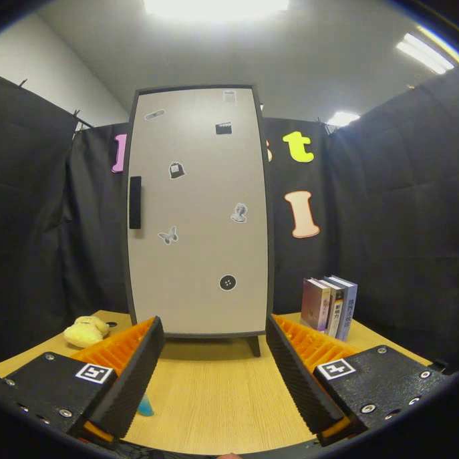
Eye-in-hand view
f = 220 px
> If each half of the frame held a separate inventory, which half's inventory, left or right, would contain the black handle?
left
> If this photo were mirrored left to right, would the black handle end up on the left half?
no
